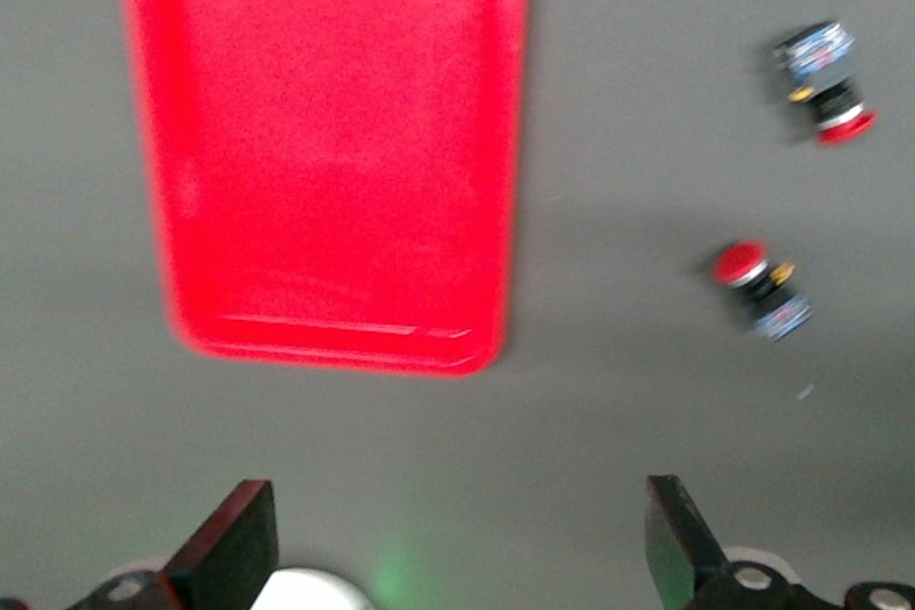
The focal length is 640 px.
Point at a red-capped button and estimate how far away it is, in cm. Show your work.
Position in the image: (740, 263)
Edge pixels: (716, 278), (765, 248)
Size in pixels = sqrt((765 - 716)^2 + (278 - 248)^2) = 57 px
Real size ≈ 4.2 cm
Distance from the camera = focal length * real size / size in pixels = 640 * 4.2 / 57 = 47.2 cm
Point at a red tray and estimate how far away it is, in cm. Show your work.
Position in the image: (325, 54)
Edge pixels: (143, 125), (516, 149)
Size in pixels = sqrt((516 - 143)^2 + (149 - 125)^2) = 374 px
Real size ≈ 28.6 cm
Distance from the camera = focal length * real size / size in pixels = 640 * 28.6 / 374 = 48.9 cm
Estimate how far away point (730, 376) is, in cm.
54.0
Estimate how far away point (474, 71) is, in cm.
45.9
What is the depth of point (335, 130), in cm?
47.9
